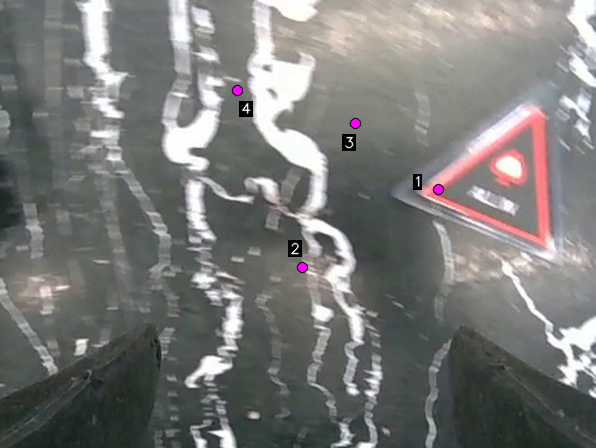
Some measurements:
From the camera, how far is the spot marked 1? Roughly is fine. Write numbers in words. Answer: two hundred thirty-eight millimetres
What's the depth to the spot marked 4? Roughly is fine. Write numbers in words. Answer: two hundred forty-nine millimetres
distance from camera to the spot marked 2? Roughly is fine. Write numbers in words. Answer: two hundred fifty-nine millimetres
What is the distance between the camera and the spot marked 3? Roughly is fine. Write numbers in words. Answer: two hundred forty-five millimetres
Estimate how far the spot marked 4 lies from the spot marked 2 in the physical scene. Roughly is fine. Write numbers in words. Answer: seventy-eight millimetres
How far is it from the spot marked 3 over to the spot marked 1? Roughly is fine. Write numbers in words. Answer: forty-two millimetres
